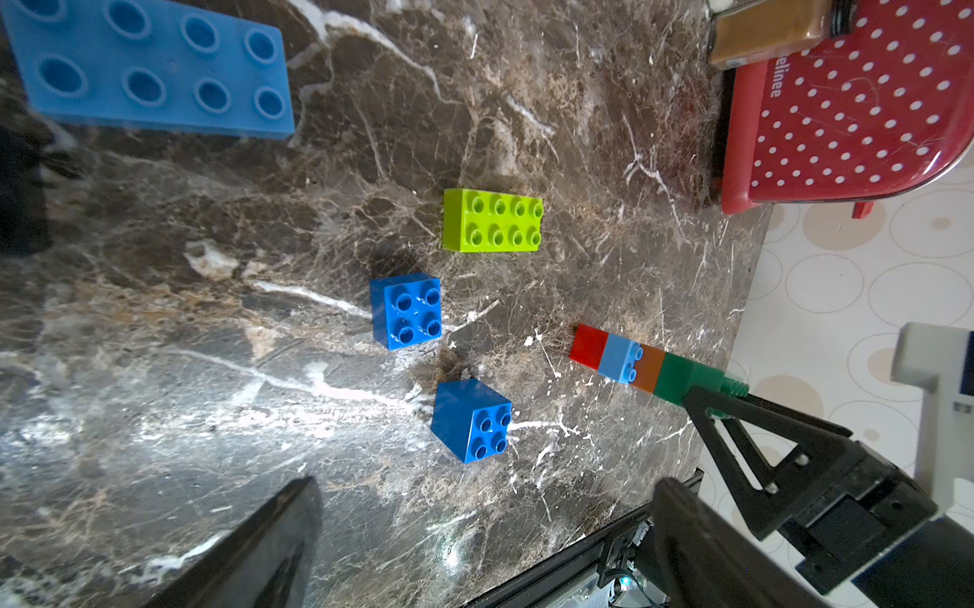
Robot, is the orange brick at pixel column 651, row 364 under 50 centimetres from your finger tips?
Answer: yes
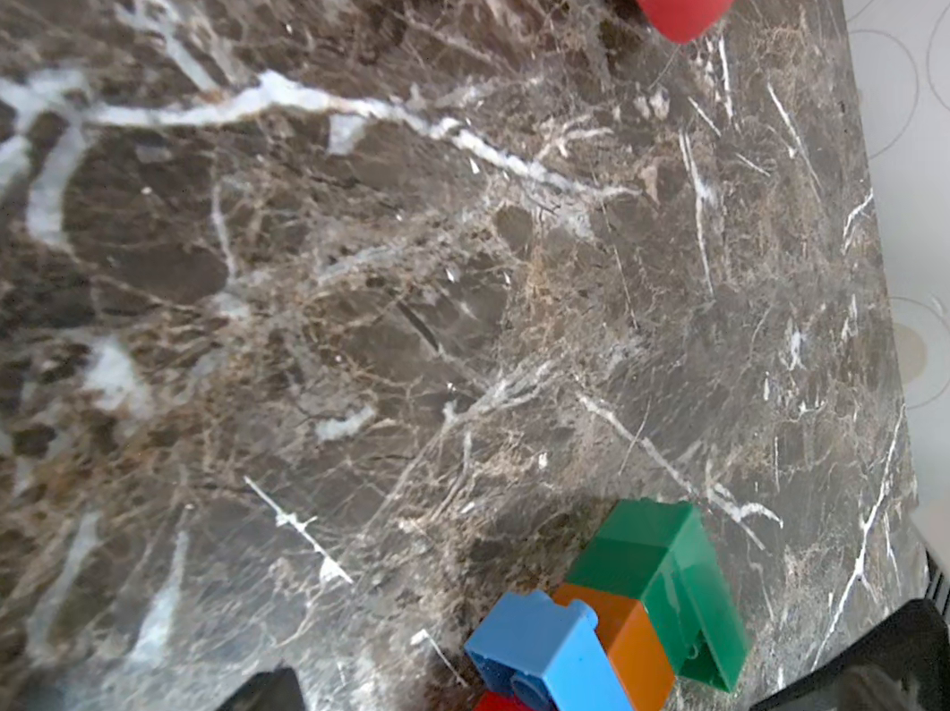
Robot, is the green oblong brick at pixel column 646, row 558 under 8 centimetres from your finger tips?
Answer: no
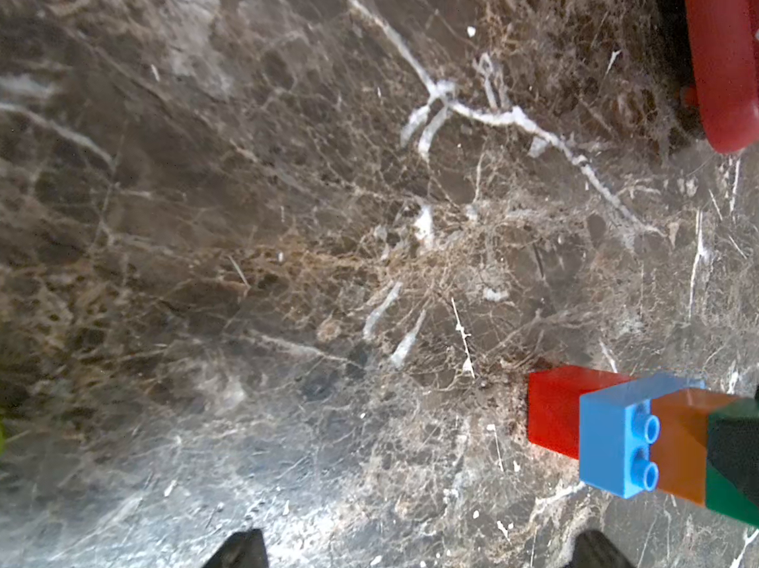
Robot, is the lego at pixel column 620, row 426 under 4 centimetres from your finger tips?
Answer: no
